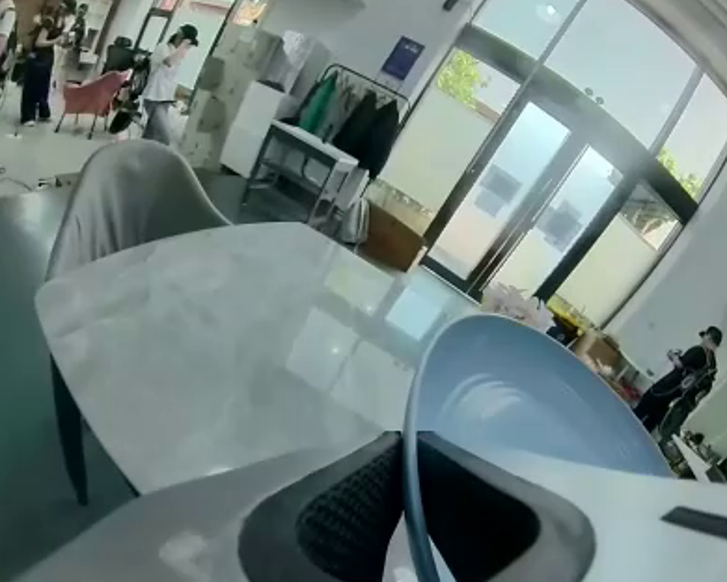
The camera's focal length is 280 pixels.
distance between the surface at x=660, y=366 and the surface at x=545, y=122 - 3.31m
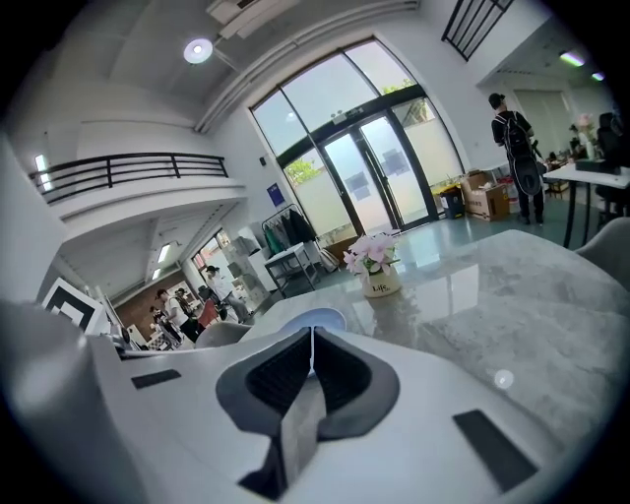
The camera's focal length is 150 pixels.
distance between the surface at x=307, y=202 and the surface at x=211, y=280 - 2.66m
